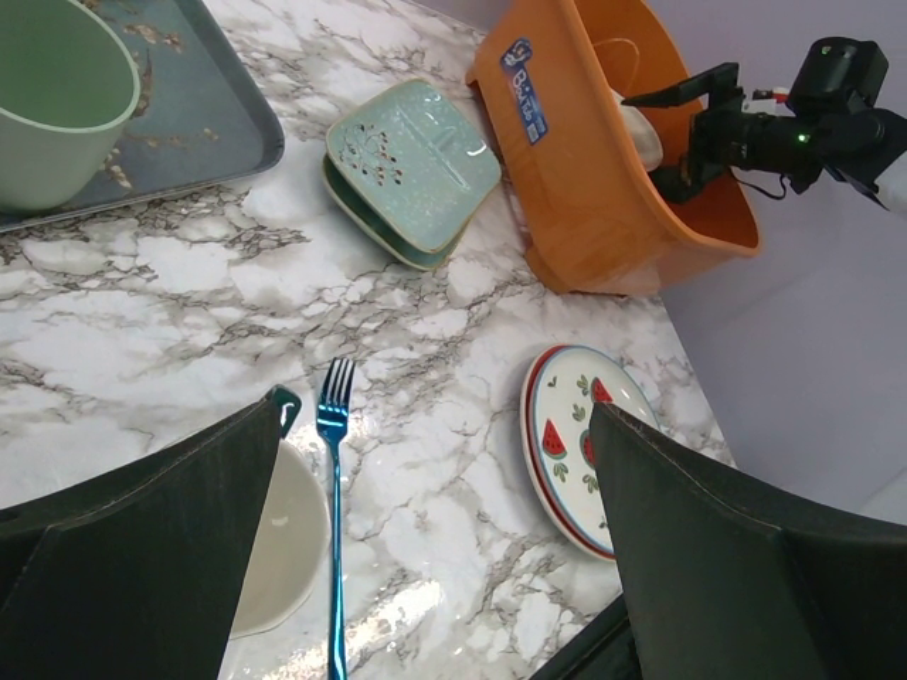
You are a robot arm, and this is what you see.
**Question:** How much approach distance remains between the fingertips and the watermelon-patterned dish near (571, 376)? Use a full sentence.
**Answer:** The watermelon-patterned dish lies ahead of the gripper tips, along the gripper axis, by 25.7cm.

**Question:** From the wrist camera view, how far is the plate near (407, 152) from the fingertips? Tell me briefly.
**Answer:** The plate near (407, 152) lies roughly 42.5cm from the fingertips.

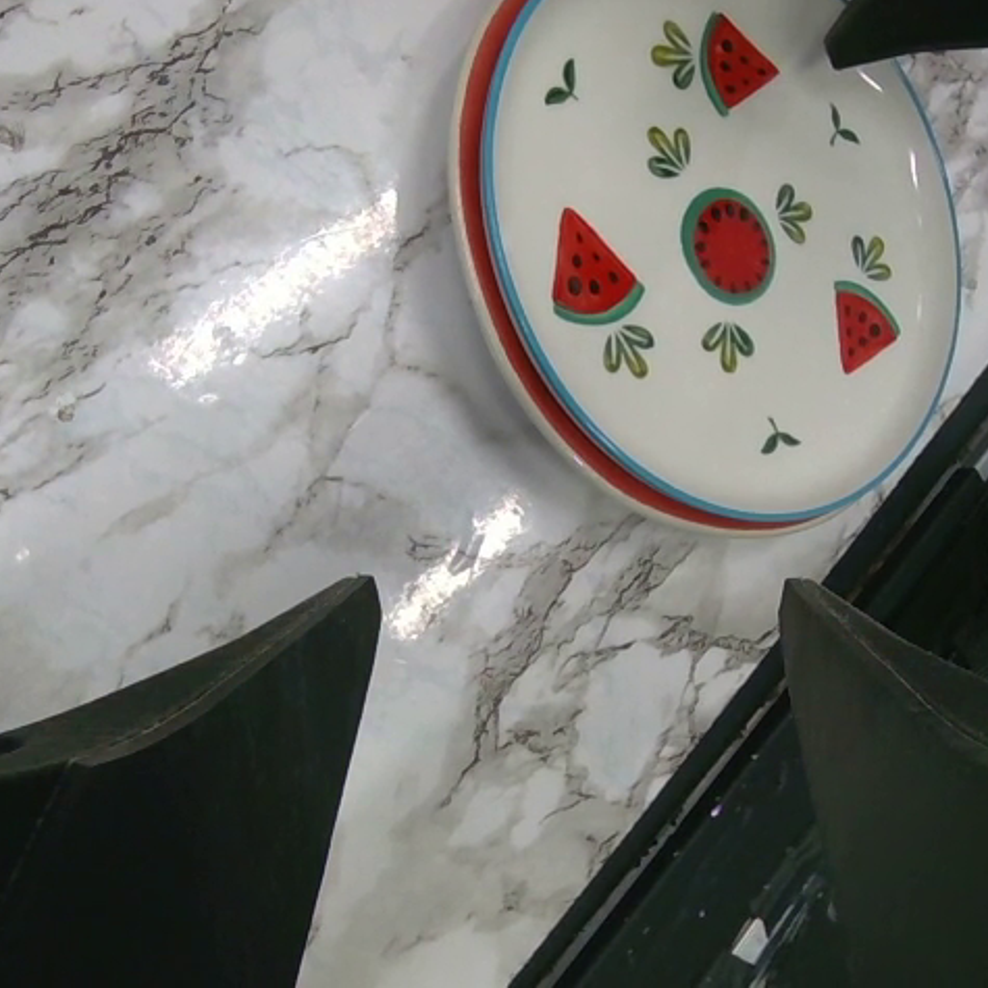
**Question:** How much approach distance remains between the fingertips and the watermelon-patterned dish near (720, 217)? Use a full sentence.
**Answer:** The watermelon-patterned dish near (720, 217) lies ahead of the gripper tips, along the gripper axis, by 18.1cm.

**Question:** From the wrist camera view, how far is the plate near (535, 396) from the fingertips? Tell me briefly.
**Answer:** The plate near (535, 396) lies roughly 10.6cm from the fingertips.

